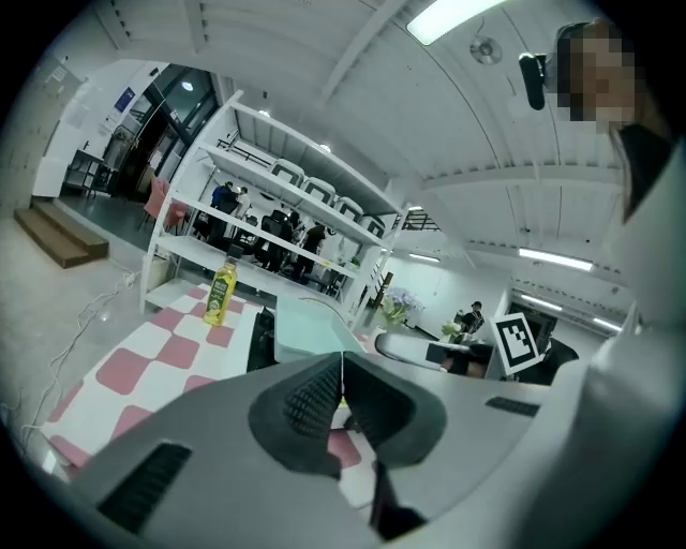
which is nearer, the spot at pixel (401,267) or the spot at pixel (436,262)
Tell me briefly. The closer one is the spot at pixel (436,262).
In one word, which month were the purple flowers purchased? Unknown
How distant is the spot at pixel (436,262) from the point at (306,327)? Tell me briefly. 5.64 m or so.
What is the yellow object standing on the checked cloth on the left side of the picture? A bottle of yellow liquid
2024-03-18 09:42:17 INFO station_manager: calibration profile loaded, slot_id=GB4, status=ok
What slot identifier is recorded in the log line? GB4
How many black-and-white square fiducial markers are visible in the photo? One
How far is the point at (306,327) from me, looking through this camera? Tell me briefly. About 0.35 m.
